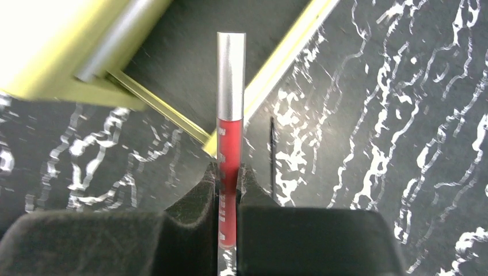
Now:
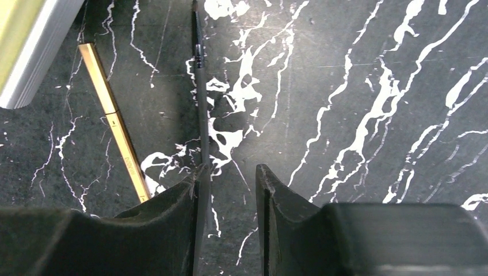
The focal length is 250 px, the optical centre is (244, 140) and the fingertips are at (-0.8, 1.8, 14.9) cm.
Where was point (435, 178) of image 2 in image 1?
[428, 217]
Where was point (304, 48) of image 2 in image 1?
[327, 137]
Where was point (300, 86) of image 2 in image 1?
[327, 156]
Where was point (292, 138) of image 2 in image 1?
[325, 186]
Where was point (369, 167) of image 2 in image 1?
[377, 206]
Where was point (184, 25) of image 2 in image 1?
[268, 128]
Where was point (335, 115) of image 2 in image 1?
[349, 172]
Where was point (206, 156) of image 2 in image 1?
[275, 195]
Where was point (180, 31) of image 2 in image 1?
[266, 130]
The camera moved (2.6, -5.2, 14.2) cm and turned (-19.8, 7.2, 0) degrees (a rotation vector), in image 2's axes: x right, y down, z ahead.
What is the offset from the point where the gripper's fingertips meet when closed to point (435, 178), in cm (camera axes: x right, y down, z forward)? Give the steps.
Match in image 1: (428, 217)
Lens distortion: small
With the camera's turn undone = (428, 217) rotated by (19.8, -7.2, 0) degrees = (377, 126)
Disparity in x = 377 - 435 = -58 px
Pixels from centre = 377 - 244 = 133 px
Depth = (focal length · move right - pixels from centre · move ahead) / disparity = (250 · 2.6 - 133 · 14.2) / (-58) = (650 - 1888.6) / (-58) = -1238.6 / (-58) = 21.4 cm
Right of the camera ≈ 16.6 cm
Down from the camera ≈ 3.3 cm
From the fingertips = (right, down, depth) - fingertips = (16.6, 3.3, 21.4) - (-0.8, 1.8, 14.9) = (17.4, 1.5, 6.5) cm
Between the fingers? no
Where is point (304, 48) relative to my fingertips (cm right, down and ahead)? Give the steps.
Match in image 1: (327, 137)
Lens distortion: small
With the camera's turn undone = (327, 137) rotated by (19.8, -7.2, 0) degrees = (297, 48)
Disparity in x = 297 - 304 = -7 px, too small to triangulate
Depth ≈ 15.6 cm
Right of the camera = (x - centre x) · depth / focal length = (304 - 244) · 15.6 / 250 = 3.7 cm
Down from the camera = (y - centre y) · depth / focal length = (48 - 140) · 15.6 / 250 = -5.7 cm
From the fingertips = (right, down, depth) - fingertips = (3.7, -5.7, 15.6) - (-0.8, 1.8, 14.9) = (4.5, -7.5, 0.7) cm
Between the fingers? no
